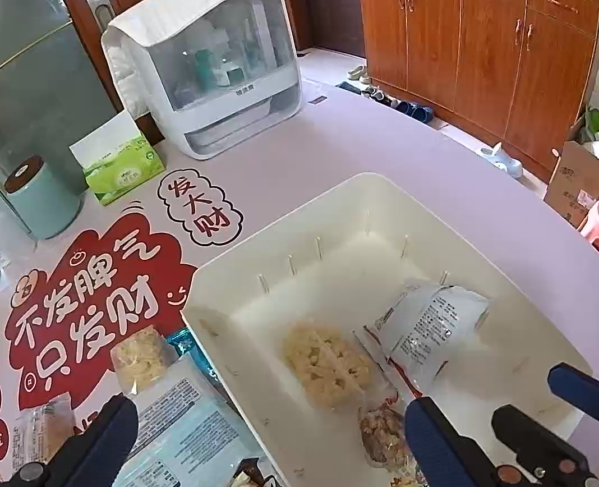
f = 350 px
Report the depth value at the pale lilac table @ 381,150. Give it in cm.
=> 53.4 centimetres.
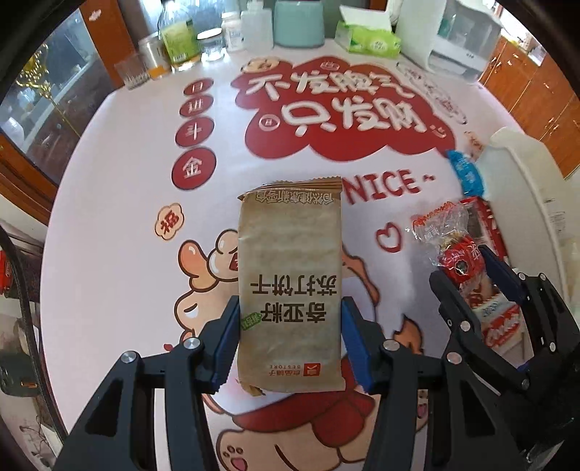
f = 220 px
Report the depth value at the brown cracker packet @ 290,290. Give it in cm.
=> 11.1 centimetres.
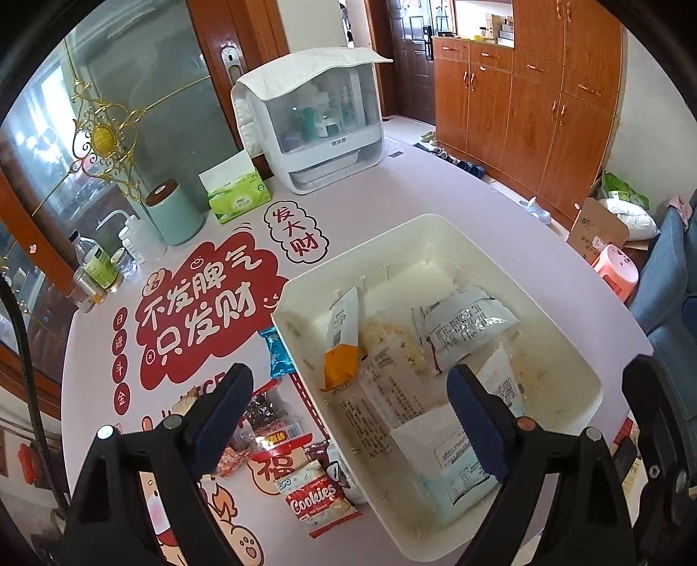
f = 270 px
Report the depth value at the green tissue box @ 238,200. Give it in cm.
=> 52.2 centimetres.
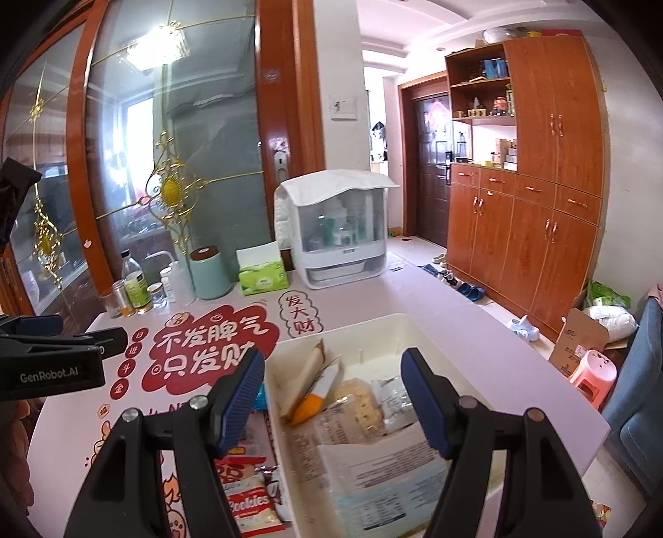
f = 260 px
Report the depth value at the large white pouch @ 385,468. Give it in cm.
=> 19.7 centimetres.
